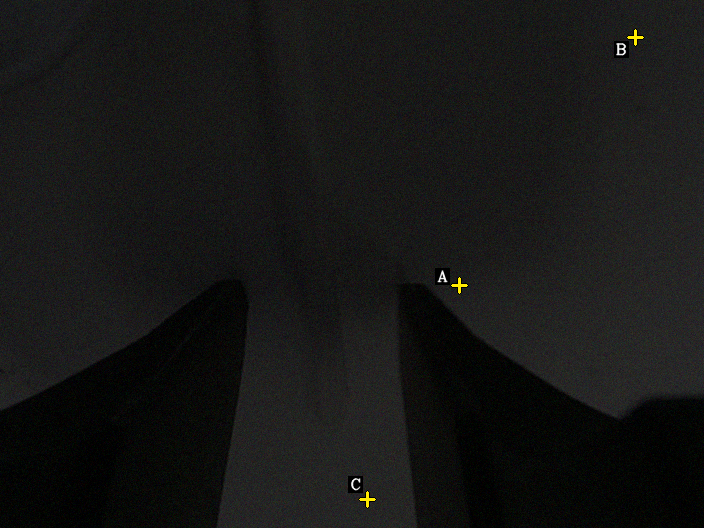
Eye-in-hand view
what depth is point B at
12.0 centimeters.
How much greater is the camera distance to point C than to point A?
5.6 centimeters.
